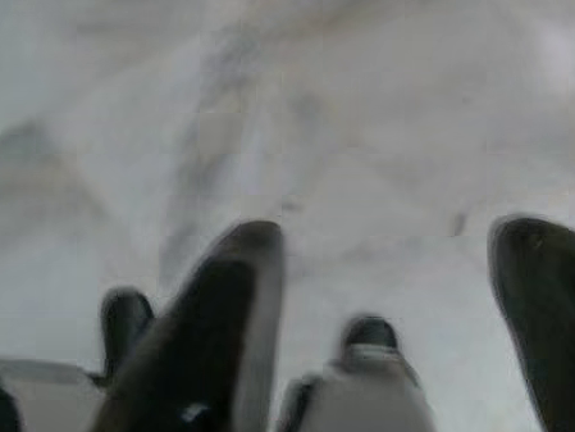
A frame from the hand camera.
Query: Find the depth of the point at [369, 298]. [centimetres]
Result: 64.2 centimetres or so.
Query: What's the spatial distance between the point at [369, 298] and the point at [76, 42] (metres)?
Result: I'd say 0.618 metres.
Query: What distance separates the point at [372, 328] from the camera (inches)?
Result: Its depth is about 24.5 inches.
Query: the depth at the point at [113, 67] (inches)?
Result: The point at [113, 67] sits about 32.7 inches away.
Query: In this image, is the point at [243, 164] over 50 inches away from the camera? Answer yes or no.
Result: No.
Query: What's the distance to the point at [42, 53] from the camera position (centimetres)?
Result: Looks like 86.4 centimetres.
